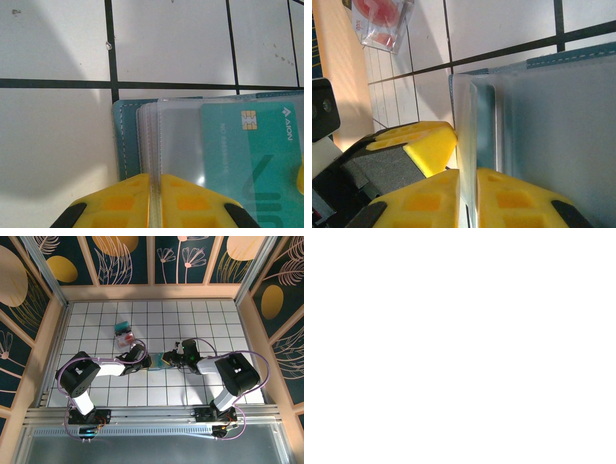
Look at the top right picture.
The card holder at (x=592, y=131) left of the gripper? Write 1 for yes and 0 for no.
0
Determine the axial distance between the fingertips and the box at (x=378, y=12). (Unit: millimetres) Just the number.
194
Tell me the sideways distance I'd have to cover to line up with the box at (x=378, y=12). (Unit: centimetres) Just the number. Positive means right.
-9.9
